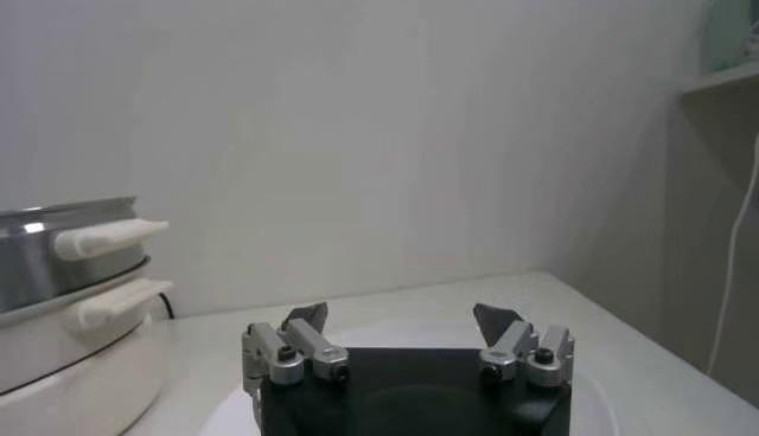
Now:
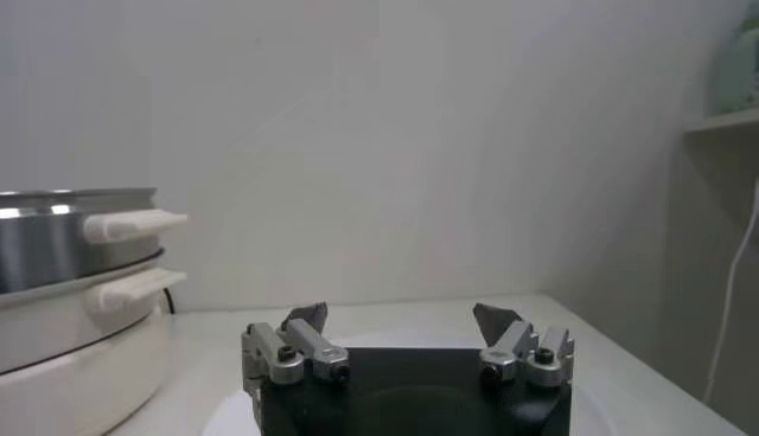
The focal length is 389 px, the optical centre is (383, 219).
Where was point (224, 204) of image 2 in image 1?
[213, 204]
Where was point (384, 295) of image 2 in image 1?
[382, 284]
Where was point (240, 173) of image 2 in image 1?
[226, 172]
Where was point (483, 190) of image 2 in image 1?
[475, 170]
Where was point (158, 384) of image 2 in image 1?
[155, 393]
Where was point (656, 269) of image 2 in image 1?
[657, 238]
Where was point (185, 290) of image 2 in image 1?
[181, 294]
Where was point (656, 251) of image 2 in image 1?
[656, 220]
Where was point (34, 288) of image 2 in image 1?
[10, 311]
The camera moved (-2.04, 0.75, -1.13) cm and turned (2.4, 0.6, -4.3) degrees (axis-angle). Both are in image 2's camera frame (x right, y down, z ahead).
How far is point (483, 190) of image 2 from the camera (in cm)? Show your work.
In image 1: (475, 170)
Lens distortion: small
Corrected for the turn = (475, 170) rotated by (-2.4, -0.6, 4.3) degrees = (473, 193)
Disparity in x = 473 - 483 = -10 px
Pixels from centre = 473 - 383 = 90 px
Depth = (focal length × move right - pixels from centre × move ahead) / disparity = (389 × (-2.04) - 90 × (-1.13)) / (-10) = (-793.56 - (-101.7)) / (-10) = -691.86 / (-10) = 69.2 cm
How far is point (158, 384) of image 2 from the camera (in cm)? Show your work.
In image 1: (155, 393)
Lens distortion: small
Corrected for the turn = (155, 393) rotated by (-2.4, -0.6, 4.3) degrees = (132, 396)
Disparity in x = 132 - 158 = -26 px
Pixels from centre = 132 - 383 = -251 px
Depth = (focal length × move right - pixels from centre × move ahead) / disparity = (389 × (-2.04) - (-251) × (-1.13)) / (-26) = (-793.56 - 283.63) / (-26) = -1077.19 / (-26) = 41.4 cm
